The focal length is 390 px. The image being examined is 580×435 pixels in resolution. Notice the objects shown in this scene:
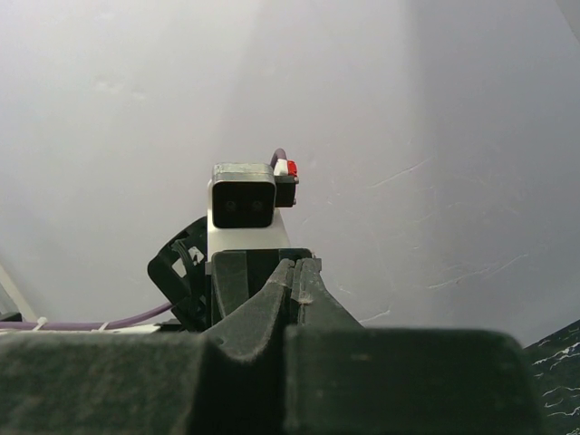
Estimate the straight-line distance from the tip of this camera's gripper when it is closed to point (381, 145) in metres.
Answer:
0.500

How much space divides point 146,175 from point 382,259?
0.421 meters

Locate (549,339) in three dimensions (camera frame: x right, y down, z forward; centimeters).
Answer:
(38.2, 17.9, 54.7)

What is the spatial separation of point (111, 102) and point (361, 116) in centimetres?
41.8

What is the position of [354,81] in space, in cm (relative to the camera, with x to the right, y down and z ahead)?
(10.1, -21.1, 60.5)

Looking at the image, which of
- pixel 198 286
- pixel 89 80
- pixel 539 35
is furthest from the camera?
pixel 89 80

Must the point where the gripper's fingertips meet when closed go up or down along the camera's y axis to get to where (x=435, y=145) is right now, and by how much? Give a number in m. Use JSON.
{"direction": "up", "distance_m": 0.131}

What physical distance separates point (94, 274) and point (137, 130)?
0.879ft

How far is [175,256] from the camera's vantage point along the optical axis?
0.336 meters

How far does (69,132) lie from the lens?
27.48 inches

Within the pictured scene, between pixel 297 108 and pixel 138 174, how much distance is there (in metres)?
0.293

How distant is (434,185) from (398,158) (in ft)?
0.233

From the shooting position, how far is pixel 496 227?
592 millimetres

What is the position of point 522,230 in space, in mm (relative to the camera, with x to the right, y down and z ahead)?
(362, 20, 586)

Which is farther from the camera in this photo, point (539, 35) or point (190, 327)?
point (539, 35)

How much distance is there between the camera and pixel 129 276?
710mm

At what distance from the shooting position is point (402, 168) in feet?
1.994

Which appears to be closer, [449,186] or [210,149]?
[449,186]

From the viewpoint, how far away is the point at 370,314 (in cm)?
64.3

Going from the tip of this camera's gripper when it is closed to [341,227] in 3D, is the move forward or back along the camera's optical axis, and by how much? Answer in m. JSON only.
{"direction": "forward", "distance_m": 0.486}

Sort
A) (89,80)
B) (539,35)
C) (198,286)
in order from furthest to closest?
(89,80), (539,35), (198,286)

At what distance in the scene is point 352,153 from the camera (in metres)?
0.619

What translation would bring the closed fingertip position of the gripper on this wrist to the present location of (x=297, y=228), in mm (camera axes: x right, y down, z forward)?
(12, 0, 499)

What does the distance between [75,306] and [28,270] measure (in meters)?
0.110

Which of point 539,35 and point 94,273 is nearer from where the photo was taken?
point 539,35

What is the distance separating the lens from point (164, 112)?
2.180ft

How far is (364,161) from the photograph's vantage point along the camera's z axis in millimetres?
617
